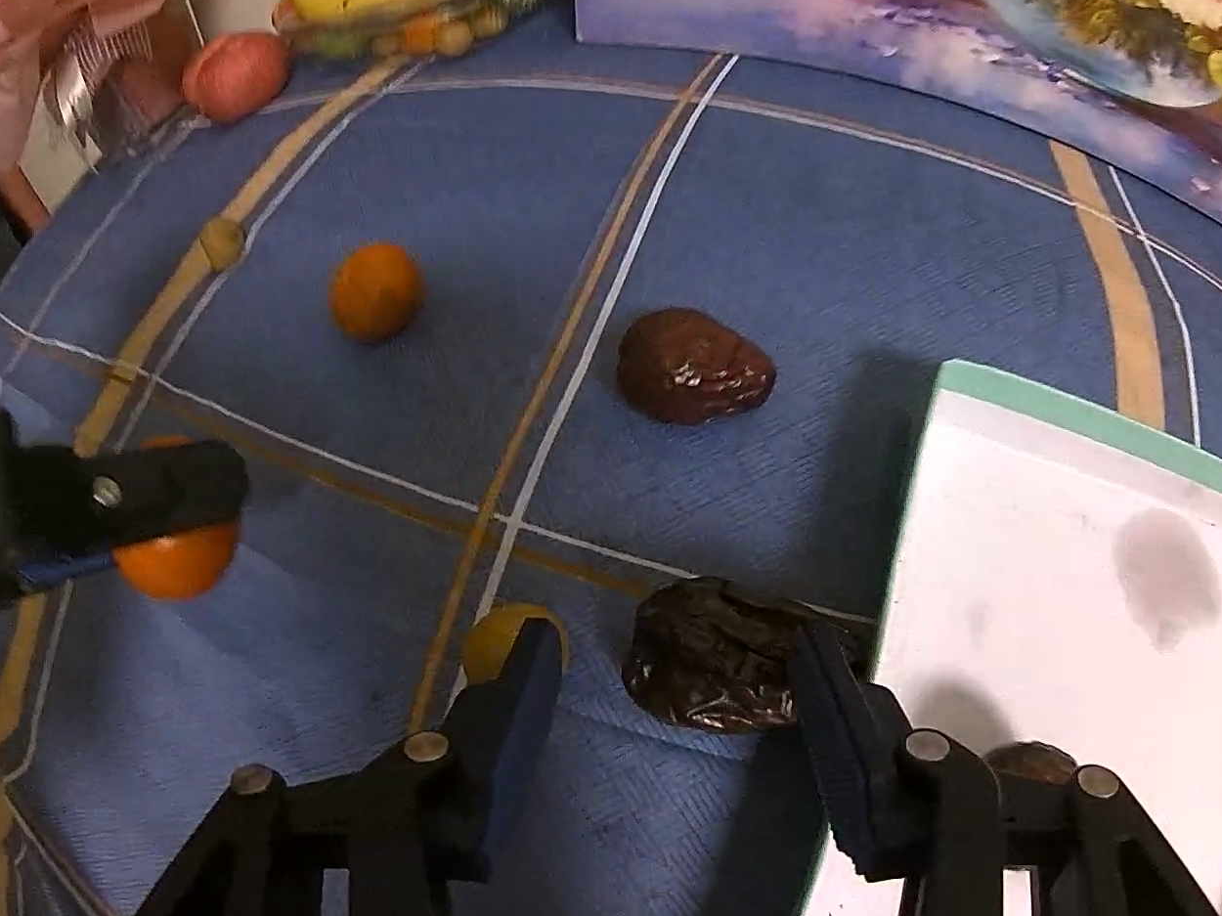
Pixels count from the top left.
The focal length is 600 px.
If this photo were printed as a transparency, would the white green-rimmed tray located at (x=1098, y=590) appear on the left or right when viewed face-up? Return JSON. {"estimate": "right"}
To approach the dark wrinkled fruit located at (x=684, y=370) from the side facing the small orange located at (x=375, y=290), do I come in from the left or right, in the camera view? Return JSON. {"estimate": "left"}
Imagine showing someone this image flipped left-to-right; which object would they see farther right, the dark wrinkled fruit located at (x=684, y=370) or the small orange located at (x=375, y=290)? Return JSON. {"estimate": "the small orange"}
